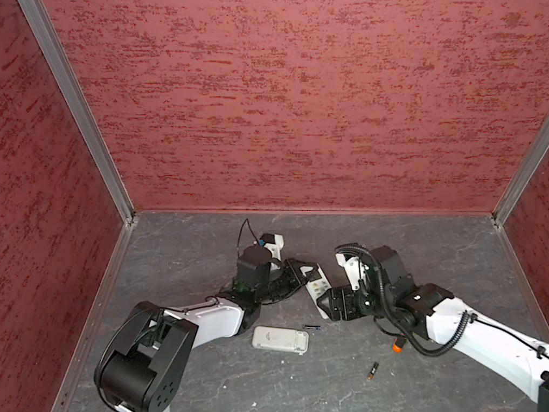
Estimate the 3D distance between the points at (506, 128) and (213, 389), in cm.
100.1
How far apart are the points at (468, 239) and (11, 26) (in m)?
1.23
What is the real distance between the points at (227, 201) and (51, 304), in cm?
56.5
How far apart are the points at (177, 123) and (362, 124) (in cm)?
48.7
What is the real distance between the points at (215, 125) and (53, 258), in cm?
50.7
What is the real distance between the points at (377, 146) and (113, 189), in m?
0.80
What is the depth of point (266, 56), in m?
0.89
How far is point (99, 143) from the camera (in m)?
1.06
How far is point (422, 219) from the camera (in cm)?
123.9
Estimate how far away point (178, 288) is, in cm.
106.1
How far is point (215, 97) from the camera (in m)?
0.96
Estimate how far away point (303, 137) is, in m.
1.05
